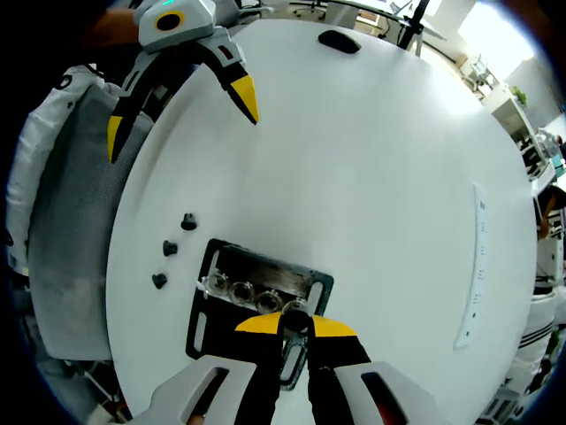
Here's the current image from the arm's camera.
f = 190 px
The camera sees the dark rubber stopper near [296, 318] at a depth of 4.6in.
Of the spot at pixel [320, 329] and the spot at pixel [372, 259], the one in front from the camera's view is the spot at pixel [320, 329].
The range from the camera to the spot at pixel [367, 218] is 7.9in.
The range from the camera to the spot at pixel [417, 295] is 7.4in.
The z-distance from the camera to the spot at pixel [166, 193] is 7.8in.
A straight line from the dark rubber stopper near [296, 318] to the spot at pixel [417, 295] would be 6.9in long.
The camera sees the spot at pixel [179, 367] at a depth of 6.4in.
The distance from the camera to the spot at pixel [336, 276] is 7.5in.
